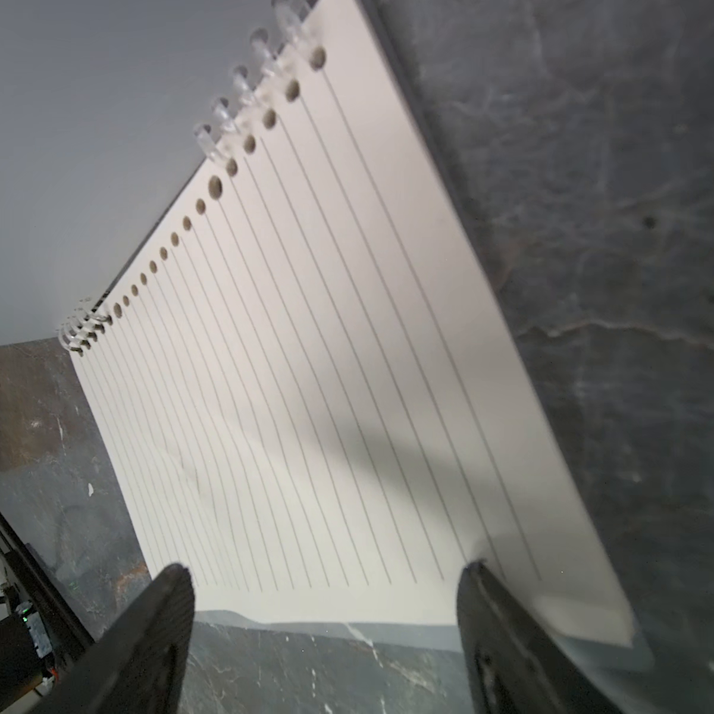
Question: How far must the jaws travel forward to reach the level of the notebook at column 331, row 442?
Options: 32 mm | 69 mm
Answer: 32 mm

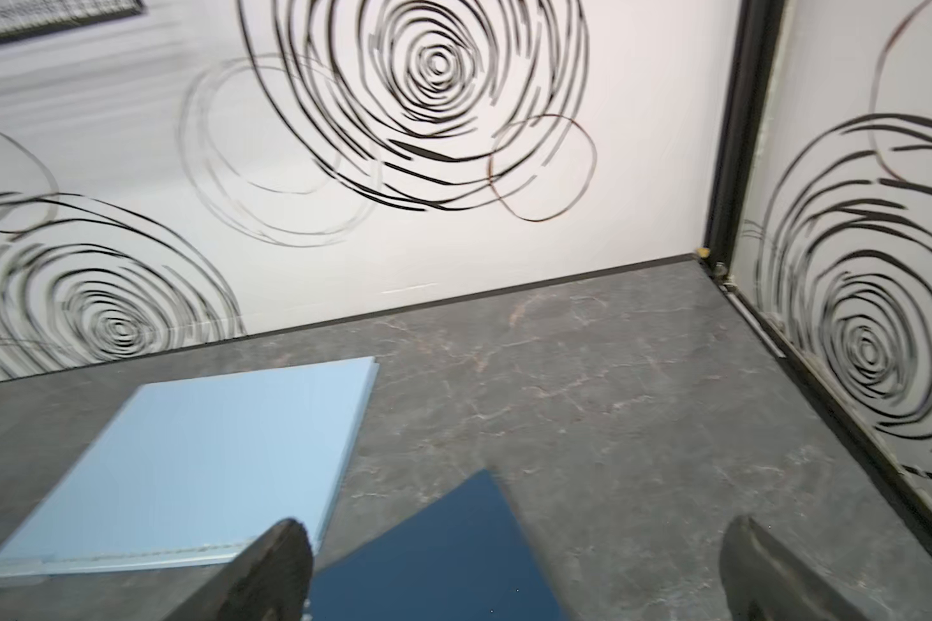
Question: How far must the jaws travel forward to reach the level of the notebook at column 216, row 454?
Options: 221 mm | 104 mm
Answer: 221 mm

